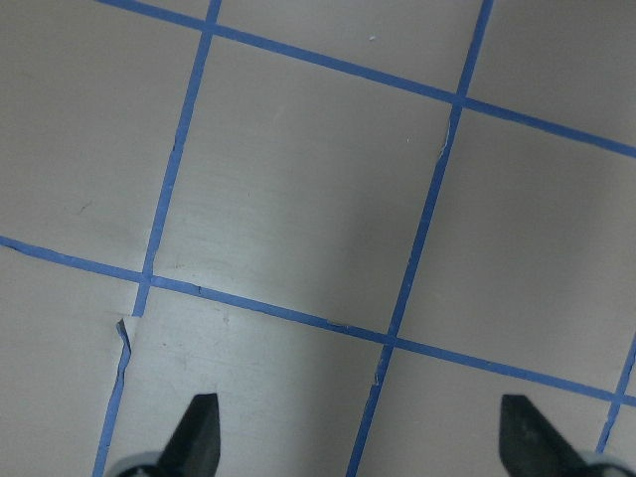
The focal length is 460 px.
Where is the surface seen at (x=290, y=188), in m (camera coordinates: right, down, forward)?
(-0.028, -0.049, 0.434)

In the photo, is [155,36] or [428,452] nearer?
[155,36]

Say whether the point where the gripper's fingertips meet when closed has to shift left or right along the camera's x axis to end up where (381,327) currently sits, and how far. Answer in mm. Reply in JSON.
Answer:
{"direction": "right", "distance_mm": 46}

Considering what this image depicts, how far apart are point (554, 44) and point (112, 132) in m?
0.420

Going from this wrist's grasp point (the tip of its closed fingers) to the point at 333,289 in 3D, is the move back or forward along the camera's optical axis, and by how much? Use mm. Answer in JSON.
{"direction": "forward", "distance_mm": 284}

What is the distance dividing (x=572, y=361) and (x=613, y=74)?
0.924 ft

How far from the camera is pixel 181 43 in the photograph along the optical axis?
16.49 inches

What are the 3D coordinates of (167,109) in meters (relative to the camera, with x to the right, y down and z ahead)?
(-0.141, -0.120, 0.424)

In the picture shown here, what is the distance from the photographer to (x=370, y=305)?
0.447 metres

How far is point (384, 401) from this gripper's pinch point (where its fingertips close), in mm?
317

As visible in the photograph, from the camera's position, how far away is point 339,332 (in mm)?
448

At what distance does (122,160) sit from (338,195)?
0.202 m

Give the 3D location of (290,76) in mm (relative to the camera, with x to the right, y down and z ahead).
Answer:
(-28, -152, 425)

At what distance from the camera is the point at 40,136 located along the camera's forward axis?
1.381 ft

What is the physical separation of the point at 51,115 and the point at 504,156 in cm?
42.3

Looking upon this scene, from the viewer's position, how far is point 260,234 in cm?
43.7

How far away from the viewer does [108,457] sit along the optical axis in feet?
1.478

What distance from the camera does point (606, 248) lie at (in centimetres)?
45.0

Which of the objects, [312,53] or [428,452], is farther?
[428,452]

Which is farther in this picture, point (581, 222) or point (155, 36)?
point (581, 222)

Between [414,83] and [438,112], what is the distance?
0.115ft

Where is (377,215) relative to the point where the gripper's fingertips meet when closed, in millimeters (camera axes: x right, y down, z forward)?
(41, -82, 279)

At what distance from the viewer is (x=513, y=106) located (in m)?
0.436

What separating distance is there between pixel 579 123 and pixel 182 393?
0.462 meters

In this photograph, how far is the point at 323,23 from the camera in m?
0.422
